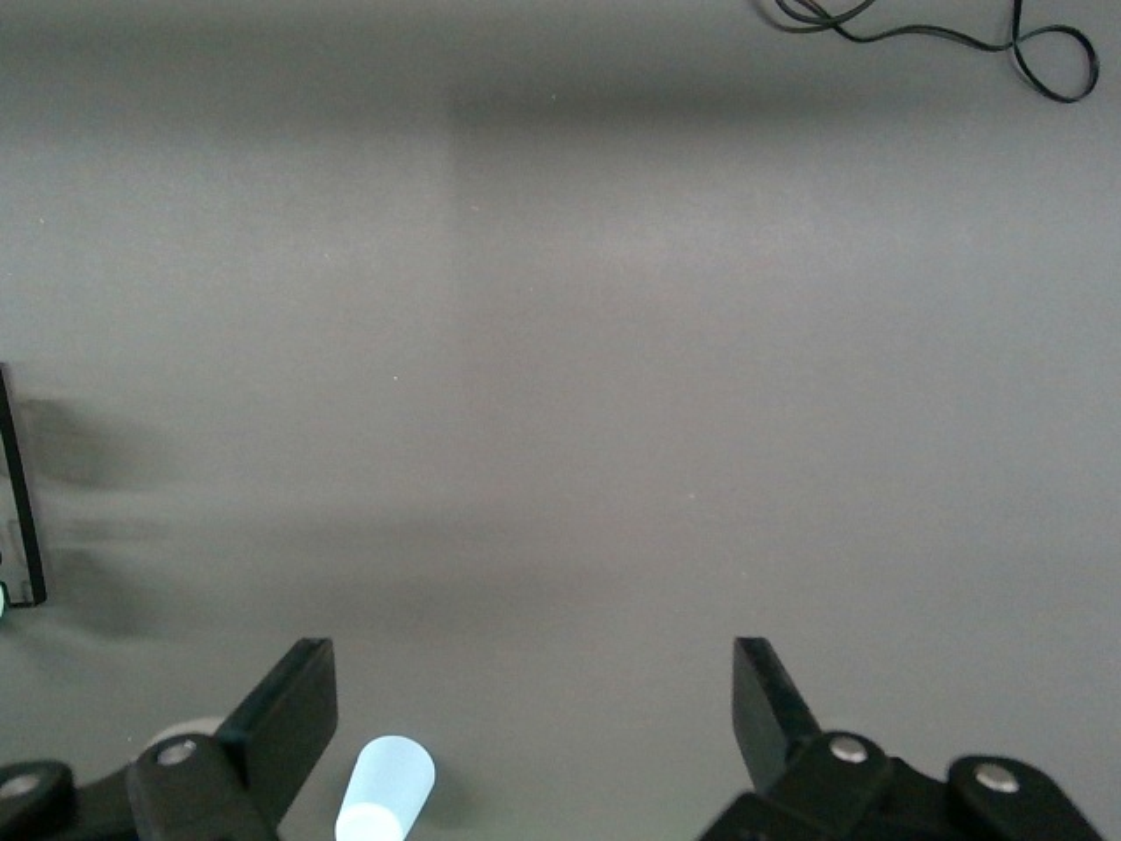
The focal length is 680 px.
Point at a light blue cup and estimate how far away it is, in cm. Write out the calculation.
Pixel: (386, 794)
Edges: (348, 781), (423, 806)
Span in the image = √((423 - 348)² + (806 - 781)²) = 79 px
Physical span ≈ 7.0 cm
Depth = focal length · physical span / span in the image = 680 · 7.0 / 79 = 60.3 cm
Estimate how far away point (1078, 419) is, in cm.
57.9
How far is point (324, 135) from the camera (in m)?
0.557
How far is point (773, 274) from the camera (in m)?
0.566
